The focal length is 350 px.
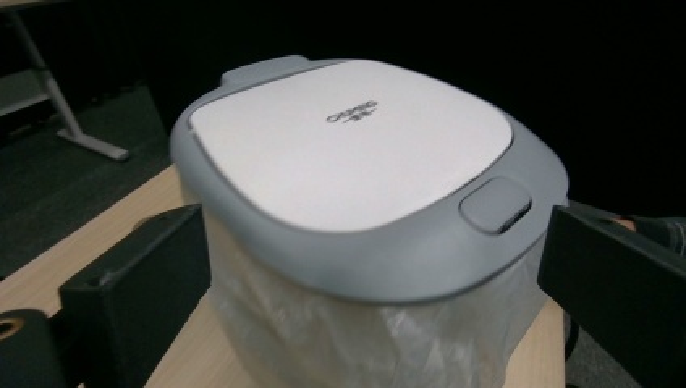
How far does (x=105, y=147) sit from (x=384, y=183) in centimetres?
197.2

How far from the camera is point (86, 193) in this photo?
151.2 centimetres

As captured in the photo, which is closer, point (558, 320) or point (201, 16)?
point (558, 320)

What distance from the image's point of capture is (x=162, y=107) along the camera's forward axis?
1504 millimetres

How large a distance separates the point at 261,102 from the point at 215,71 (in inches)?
58.46

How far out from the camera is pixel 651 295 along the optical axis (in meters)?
0.066

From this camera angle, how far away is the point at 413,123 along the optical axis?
20.6cm

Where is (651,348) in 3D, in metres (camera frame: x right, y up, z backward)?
(0.059, -0.030, -0.067)

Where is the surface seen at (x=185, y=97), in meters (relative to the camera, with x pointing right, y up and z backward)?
(-0.707, 0.433, -1.580)

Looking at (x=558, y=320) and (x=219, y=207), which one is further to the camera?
(x=558, y=320)

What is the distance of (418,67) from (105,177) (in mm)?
1450

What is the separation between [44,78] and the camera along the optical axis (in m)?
1.590

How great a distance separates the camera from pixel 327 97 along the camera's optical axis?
0.743ft

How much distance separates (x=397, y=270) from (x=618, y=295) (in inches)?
2.88

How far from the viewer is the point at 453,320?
0.140 m

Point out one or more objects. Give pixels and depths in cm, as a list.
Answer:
- lid (356, 154): 18.4 cm

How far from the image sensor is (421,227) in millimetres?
147

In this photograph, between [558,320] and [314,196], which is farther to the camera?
[558,320]
